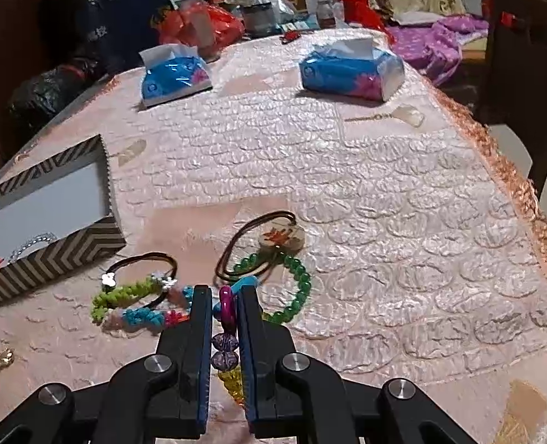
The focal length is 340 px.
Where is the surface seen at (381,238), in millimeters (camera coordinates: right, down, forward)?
(83, 13, 253)

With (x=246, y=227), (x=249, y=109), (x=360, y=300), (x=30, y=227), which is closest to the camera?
(x=360, y=300)

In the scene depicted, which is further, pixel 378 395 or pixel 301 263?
pixel 301 263

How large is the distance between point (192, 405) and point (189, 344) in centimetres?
2.1

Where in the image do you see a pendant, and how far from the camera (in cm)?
(280,236), 26.1 cm

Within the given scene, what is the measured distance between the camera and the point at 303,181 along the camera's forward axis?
0.324m

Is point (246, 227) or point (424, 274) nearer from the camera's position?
point (424, 274)

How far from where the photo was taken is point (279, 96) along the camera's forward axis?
0.498 meters

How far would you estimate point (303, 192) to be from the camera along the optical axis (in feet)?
1.005

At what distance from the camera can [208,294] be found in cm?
11.7

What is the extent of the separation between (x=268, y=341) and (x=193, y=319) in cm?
2.5

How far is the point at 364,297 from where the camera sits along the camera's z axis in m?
0.217

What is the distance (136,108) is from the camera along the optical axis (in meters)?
0.594

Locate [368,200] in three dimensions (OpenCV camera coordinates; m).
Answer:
(0.082, -0.018, 0.286)

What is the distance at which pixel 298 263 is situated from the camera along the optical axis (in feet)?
0.811

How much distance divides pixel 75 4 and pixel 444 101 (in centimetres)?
144.0

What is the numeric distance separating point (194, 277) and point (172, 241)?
51 mm

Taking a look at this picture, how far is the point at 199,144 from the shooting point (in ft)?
1.384
